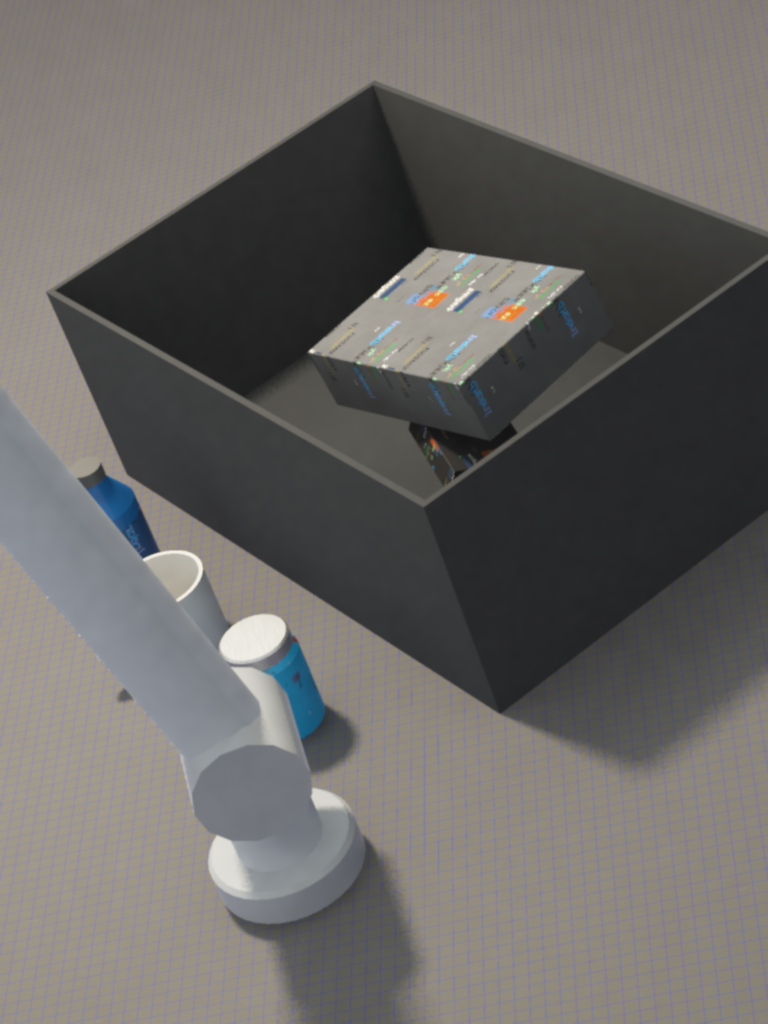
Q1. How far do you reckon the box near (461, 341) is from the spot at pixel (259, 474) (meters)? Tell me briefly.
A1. I get 0.22 metres.

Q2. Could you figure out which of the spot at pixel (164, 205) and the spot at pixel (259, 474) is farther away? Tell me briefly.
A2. That's the spot at pixel (164, 205).

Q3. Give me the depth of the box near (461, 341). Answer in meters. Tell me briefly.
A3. Somewhere near 2.33 metres.

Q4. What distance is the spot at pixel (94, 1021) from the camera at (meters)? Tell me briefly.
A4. About 2.14 metres.

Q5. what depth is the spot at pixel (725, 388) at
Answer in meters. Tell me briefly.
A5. 2.30 metres.

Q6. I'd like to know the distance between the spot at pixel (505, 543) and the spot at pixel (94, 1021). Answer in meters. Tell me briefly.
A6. About 0.49 metres apart.

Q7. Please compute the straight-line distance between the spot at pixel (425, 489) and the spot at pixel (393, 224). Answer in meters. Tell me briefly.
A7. Somewhere around 0.37 metres.

